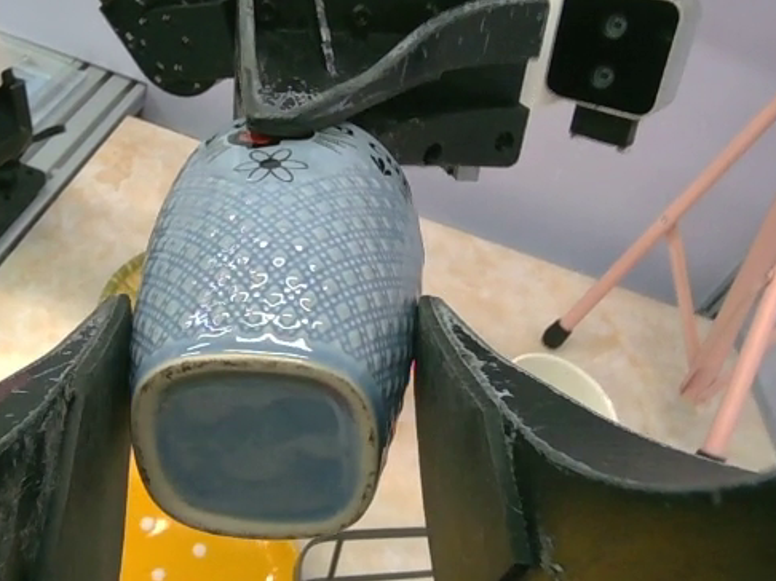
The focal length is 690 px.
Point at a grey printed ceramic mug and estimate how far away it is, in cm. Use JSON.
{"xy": [285, 252], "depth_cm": 12.6}
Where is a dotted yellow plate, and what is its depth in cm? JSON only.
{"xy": [186, 564], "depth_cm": 41.0}
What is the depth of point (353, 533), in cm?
45.8
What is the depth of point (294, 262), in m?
0.124
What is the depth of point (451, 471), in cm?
10.9
